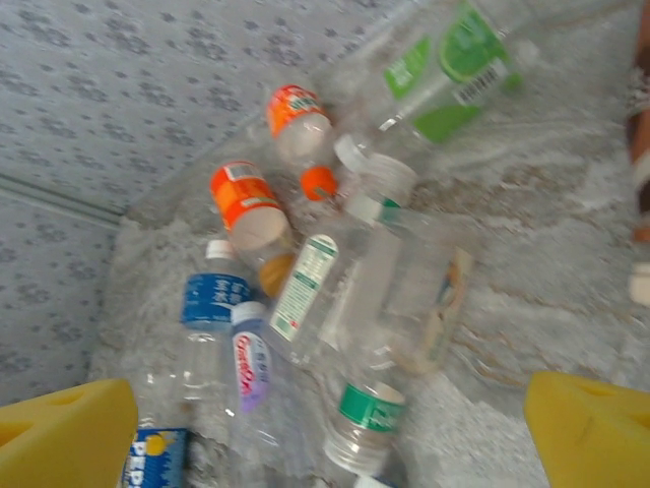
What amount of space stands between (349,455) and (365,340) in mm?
69

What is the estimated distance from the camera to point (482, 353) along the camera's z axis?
9.67 inches

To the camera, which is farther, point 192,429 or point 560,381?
point 192,429

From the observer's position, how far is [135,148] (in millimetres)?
628

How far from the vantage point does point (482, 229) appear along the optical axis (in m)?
0.269

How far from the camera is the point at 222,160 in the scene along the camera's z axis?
1.817ft

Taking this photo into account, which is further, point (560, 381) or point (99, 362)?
point (99, 362)

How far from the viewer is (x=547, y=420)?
0.086 m

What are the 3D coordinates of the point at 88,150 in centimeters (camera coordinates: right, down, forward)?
(-38.1, -15.0, 63.1)

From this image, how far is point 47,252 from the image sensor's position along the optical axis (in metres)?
0.717

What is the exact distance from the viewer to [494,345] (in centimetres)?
24.2

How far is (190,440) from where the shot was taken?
1.374ft

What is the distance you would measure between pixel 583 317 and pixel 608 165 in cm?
9.0

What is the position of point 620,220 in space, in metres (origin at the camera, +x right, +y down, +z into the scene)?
(0.162, -0.013, 0.217)

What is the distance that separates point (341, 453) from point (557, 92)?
0.889ft

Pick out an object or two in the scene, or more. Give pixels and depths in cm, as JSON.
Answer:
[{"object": "green-labelled bottle", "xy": [448, 71], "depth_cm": 25.9}]

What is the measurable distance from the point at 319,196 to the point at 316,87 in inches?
6.22

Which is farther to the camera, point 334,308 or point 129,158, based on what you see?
point 129,158
